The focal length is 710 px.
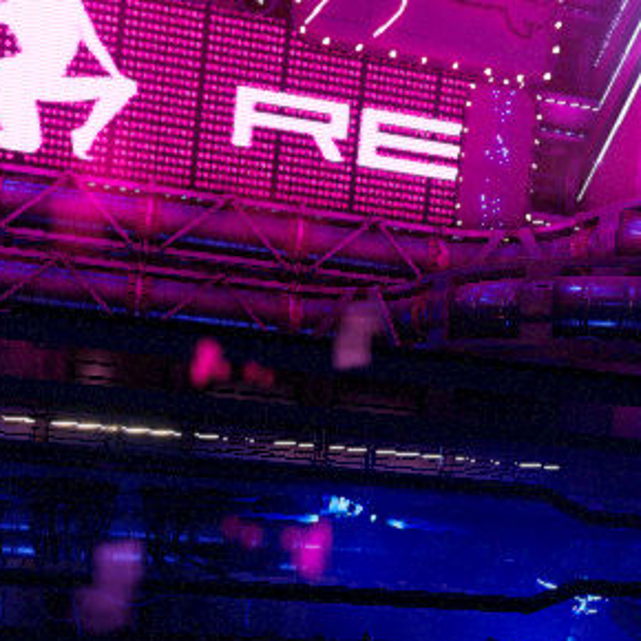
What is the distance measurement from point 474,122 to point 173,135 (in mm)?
11020

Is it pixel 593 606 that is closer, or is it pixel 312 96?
pixel 593 606

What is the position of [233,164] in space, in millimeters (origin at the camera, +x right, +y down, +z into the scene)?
(-3190, -5175, 25734)

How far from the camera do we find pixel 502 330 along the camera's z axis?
19.4 m

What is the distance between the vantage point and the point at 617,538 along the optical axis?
42.3ft

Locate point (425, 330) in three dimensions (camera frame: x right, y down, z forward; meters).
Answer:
(2.96, 0.47, 21.36)

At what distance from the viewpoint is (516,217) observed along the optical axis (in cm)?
2827

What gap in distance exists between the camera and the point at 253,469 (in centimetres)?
201

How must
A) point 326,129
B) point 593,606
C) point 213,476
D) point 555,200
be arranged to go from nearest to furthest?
point 593,606, point 213,476, point 326,129, point 555,200

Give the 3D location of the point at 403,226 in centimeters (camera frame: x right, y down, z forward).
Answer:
(268, -296, 2555)

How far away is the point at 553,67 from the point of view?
29.3 meters

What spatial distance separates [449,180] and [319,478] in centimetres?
2668

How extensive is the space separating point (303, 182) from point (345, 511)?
630 inches

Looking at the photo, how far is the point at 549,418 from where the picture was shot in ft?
96.9

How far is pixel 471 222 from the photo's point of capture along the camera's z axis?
27775 millimetres

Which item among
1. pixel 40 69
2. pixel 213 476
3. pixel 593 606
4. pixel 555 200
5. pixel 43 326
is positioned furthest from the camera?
pixel 555 200

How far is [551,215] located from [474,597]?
29.2 metres

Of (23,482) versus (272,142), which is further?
(272,142)

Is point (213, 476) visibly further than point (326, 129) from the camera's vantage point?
No

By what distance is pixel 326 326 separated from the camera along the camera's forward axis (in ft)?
77.0

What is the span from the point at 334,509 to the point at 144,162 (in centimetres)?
1602

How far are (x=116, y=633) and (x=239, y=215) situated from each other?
69.5ft

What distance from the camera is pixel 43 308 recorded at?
190 centimetres
